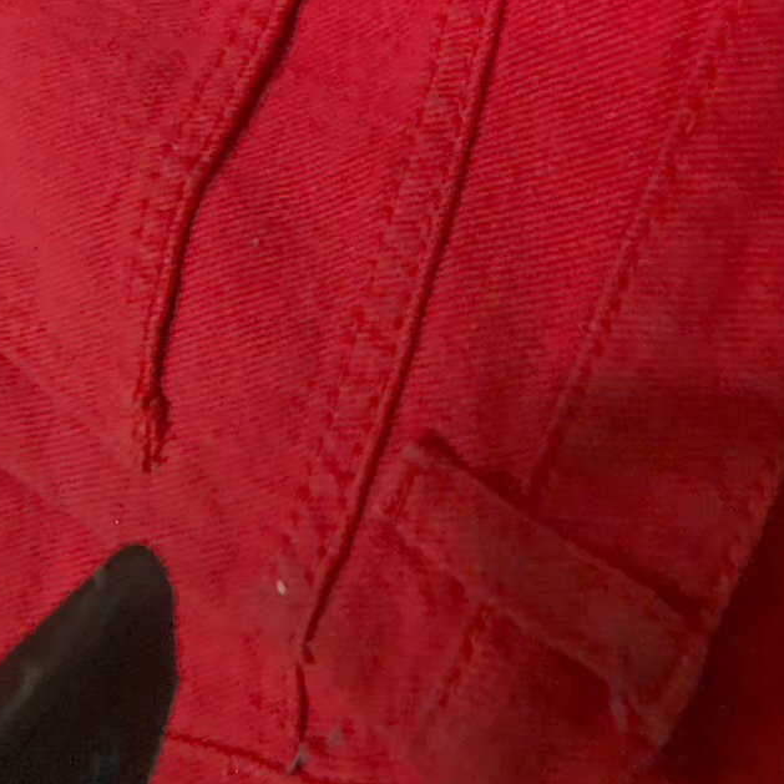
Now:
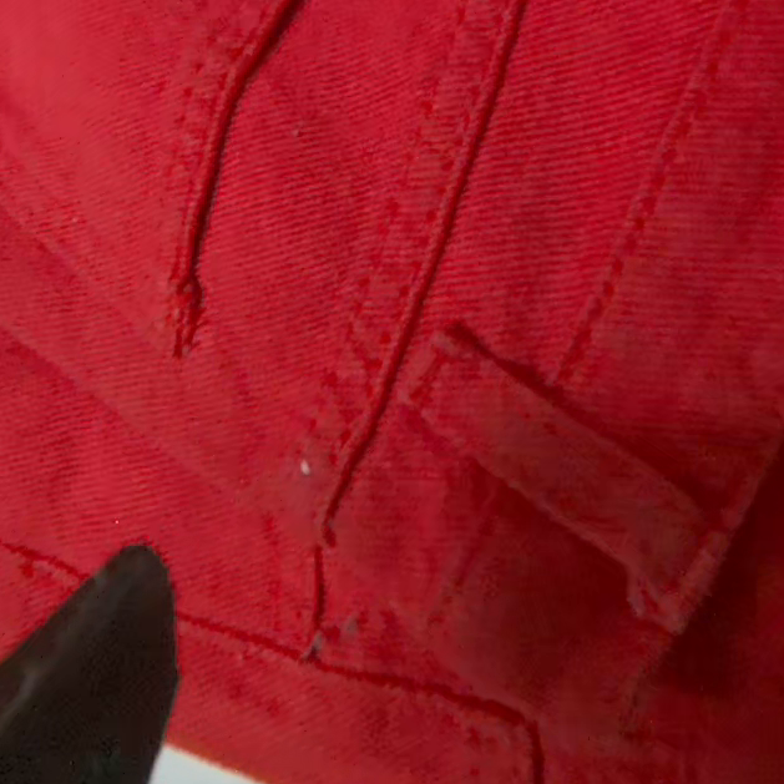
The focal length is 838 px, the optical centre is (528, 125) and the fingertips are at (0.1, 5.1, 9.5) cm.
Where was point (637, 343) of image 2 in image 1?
[609, 447]
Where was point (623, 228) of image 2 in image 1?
[591, 331]
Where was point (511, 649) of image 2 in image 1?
[497, 768]
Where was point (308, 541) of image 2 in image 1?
[288, 658]
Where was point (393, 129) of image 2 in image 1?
[355, 234]
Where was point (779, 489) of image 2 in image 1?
[756, 582]
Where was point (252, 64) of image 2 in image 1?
[209, 170]
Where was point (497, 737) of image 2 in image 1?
out of view
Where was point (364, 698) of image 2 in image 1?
out of view
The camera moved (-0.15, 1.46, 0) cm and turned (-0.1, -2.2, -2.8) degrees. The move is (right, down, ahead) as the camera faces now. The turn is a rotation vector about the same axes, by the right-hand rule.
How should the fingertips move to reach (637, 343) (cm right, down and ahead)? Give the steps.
In image 1: (609, 447)
Lens distortion: small
With the camera's turn undone = (609, 447) rotated by (0.1, 2.2, 2.8) degrees = (626, 451)
Disparity in y = 451 − 343 = 108 px
Pixels from centre = 451 − 125 = 326 px
Depth = (focal length × move down − pixels from centre × move ahead) ÷ disparity = (838 × 1.46 − 326 × 0) ÷ 108 = (1223.48 − 0) ÷ 108 = 1223.48 ÷ 108 = 11.3 cm
Right of the camera ≈ 1.5 cm
Down from the camera ≈ 2.7 cm
Offset = (right, down, depth) − fingertips = (1.5, 2.7, 11.3) − (0.1, 5.1, 9.5) = (1.4, -2.4, 1.8) cm
Between the fingers? no
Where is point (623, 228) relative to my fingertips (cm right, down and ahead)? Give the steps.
In image 1: (591, 331)
Lens distortion: small
With the camera's turn undone = (591, 331) rotated by (0.1, 2.2, 2.8) degrees = (613, 334)
Disparity in y = 334 − 228 = 106 px
Pixels from centre = 334 − 125 = 209 px
Depth = (focal length × move down − pixels from centre × move ahead) ÷ disparity = (838 × 1.46 − 209 × 0) ÷ 106 = (1223.48 − 0) ÷ 106 = 1223.48 ÷ 106 = 11.5 cm
Right of the camera = (x − centre x) × depth ÷ focal length = (623 − 528) × 11.5 ÷ 838 = 1.3 cm
Down from the camera = (y − centre y) × depth ÷ focal length = (228 − 125) × 11.5 ÷ 838 = 1.4 cm
Offset = (right, down, depth) − fingertips = (1.3, 1.4, 11.5) − (0.1, 5.1, 9.5) = (1.2, -3.7, 2.0) cm
Between the fingers? no
